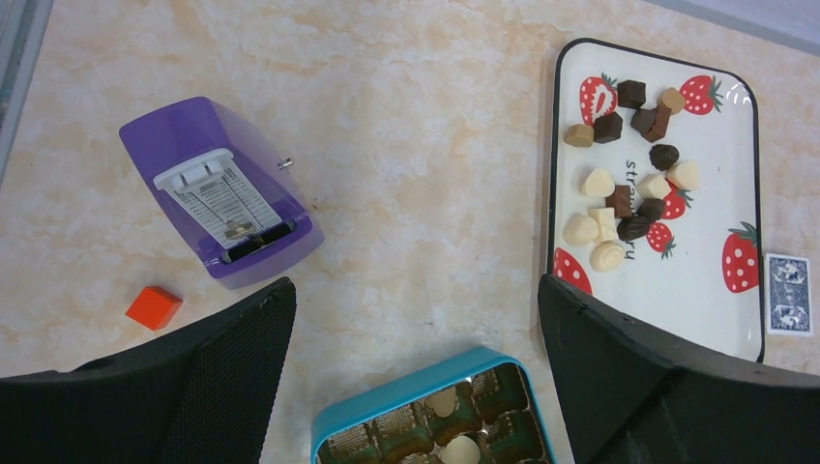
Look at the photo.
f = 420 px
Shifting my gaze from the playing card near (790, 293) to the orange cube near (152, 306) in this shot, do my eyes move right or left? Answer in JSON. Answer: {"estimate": "left"}
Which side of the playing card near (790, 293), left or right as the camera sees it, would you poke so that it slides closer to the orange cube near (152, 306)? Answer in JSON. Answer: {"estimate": "right"}
